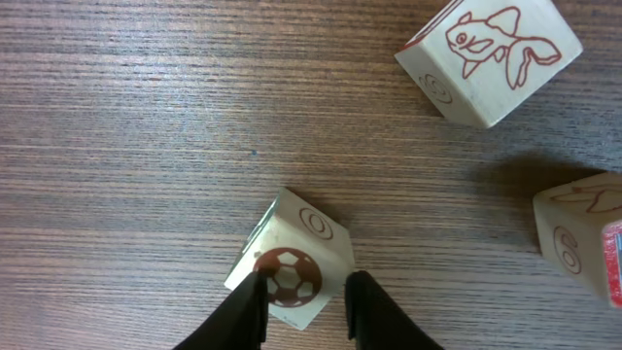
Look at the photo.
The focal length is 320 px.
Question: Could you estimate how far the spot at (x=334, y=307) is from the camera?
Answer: Somewhere near 14 cm.

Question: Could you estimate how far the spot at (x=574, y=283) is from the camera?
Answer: Somewhere near 13 cm.

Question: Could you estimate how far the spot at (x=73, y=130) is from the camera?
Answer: Somewhere near 12 cm.

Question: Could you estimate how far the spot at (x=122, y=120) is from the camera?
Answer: Somewhere near 12 cm.

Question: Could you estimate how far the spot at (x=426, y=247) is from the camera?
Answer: Somewhere near 13 cm.

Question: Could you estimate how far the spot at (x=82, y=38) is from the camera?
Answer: Somewhere near 11 cm.

